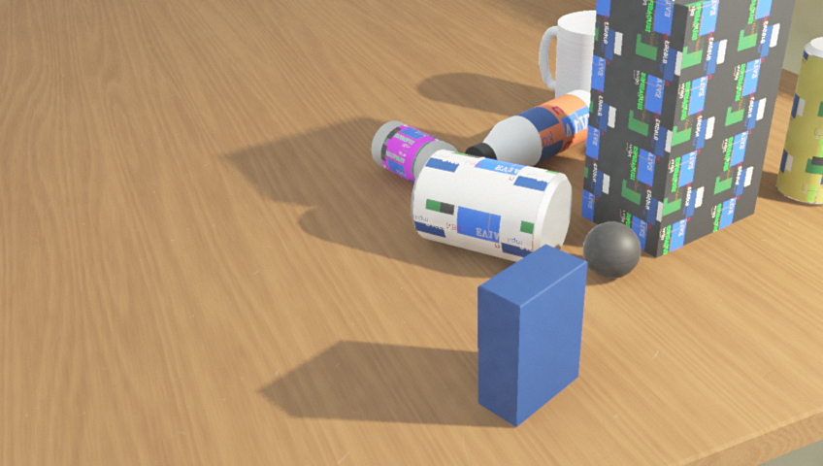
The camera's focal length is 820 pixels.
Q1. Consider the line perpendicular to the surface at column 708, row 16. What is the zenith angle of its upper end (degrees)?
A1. roughly 90 deg

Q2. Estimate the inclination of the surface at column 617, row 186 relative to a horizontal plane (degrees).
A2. roughly 90 deg

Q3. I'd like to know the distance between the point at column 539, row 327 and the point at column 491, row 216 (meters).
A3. roughly 0.159m

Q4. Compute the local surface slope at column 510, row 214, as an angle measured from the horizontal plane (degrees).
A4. roughly 62 deg

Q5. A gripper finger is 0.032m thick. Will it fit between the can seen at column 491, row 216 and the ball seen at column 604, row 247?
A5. no

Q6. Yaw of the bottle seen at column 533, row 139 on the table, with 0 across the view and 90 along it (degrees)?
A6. roughly 41 deg

